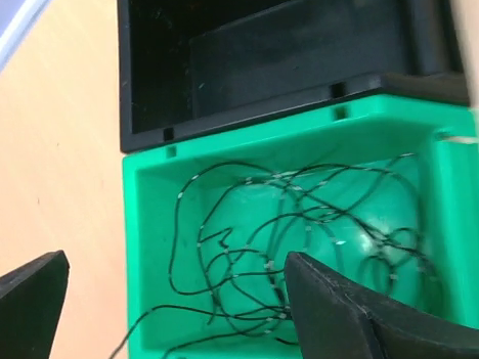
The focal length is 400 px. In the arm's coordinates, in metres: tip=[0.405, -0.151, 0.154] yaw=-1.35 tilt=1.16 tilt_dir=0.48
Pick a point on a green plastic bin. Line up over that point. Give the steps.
Green plastic bin: pixel (371, 130)
Spot straight below the gripper: (286, 273)
Offset right in the image ~ 0.064 m
Offset up in the image ~ 0.063 m
Image right, in the arm's axes = (cos(yaw), sin(yaw)) = (cos(-1.35), sin(-1.35)) = (0.219, -0.976)
Image up, in the arm's axes = (-sin(yaw), cos(yaw)) = (0.976, 0.219)
Move = offset right * image right + offset up * image up = 0.064 * (0.219, -0.976) + 0.063 * (0.976, 0.219) = (0.076, -0.049) m
Goal = tip + move = (0.405, -0.151) + (0.076, -0.049) = (0.481, -0.200) m
Distance to move = sqrt(0.076**2 + (-0.049)**2) = 0.090 m
Lined up before moving (within 0.02 m)? 0.090 >= 0.02, so no
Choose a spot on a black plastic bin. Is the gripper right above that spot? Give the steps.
Black plastic bin: pixel (230, 46)
Spot straight below the gripper: (286, 273)
Offset right in the image ~ -0.029 m
Offset up in the image ~ 0.168 m
Image right, in the arm's axes = (cos(yaw), sin(yaw)) = (cos(-1.35), sin(-1.35)) = (0.219, -0.976)
Image up, in the arm's axes = (-sin(yaw), cos(yaw)) = (0.976, 0.219)
Move = offset right * image right + offset up * image up = -0.029 * (0.219, -0.976) + 0.168 * (0.976, 0.219) = (0.158, 0.065) m
Goal = tip + move = (0.405, -0.151) + (0.158, 0.065) = (0.563, -0.086) m
Distance to move = sqrt(0.158**2 + 0.065**2) = 0.171 m
Lined up (within 0.02 m)? 0.171 >= 0.02, so no
